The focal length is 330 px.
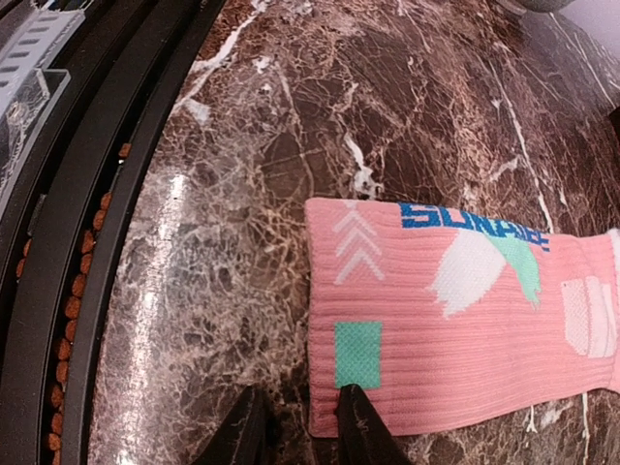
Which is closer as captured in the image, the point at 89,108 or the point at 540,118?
the point at 89,108

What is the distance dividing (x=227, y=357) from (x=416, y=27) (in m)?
0.219

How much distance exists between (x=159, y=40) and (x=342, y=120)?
103 mm

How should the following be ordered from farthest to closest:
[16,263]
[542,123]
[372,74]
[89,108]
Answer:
[542,123]
[372,74]
[89,108]
[16,263]

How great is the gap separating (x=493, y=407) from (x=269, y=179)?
12.7 centimetres

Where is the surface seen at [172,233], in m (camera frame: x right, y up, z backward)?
(-0.045, 0.000, -0.110)

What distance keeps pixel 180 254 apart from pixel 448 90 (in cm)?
16.3

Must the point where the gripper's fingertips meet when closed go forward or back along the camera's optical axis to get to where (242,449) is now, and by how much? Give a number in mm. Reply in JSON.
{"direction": "back", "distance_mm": 33}

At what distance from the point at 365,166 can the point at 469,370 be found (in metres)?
0.091

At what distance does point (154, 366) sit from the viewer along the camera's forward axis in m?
0.094

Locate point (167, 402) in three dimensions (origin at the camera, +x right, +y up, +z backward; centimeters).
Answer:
(-4.3, -5.4, -9.1)

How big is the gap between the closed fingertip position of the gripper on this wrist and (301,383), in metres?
0.008

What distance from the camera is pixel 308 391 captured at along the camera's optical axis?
101mm

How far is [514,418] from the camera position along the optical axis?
108 mm

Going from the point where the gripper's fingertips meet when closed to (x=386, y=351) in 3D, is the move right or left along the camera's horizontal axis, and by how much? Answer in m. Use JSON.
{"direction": "right", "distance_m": 0.028}

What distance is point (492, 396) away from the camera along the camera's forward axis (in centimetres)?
10.5

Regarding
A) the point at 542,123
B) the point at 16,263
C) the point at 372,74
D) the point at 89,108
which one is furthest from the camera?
the point at 542,123

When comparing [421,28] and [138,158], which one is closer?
[138,158]

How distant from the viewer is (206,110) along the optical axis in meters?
0.129

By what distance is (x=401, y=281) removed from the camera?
0.364 feet

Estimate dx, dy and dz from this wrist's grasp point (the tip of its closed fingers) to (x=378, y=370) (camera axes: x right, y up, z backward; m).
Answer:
(0.025, 0.007, -0.007)

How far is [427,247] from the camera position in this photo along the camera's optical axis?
0.381 ft

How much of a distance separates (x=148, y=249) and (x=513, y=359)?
14.8 cm

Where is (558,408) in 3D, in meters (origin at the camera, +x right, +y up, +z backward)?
(0.127, -0.086, -0.113)

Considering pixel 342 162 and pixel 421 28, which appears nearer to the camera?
pixel 342 162

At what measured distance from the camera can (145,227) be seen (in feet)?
0.357

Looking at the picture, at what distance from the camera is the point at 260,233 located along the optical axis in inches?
4.57
